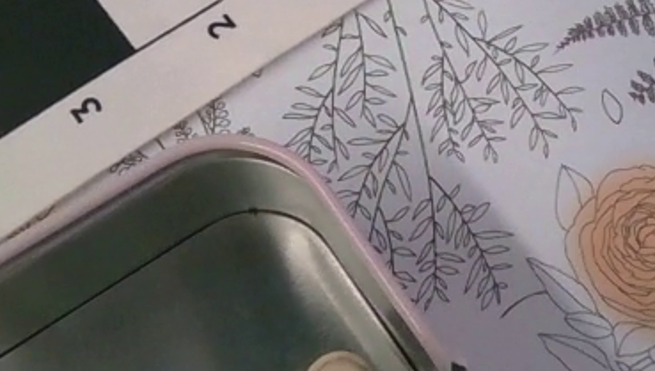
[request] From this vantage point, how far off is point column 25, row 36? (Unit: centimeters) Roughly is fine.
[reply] 19 cm
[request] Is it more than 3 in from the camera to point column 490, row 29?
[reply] Yes
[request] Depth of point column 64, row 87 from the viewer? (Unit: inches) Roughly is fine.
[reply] 7 in
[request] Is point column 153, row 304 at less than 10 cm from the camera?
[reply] No
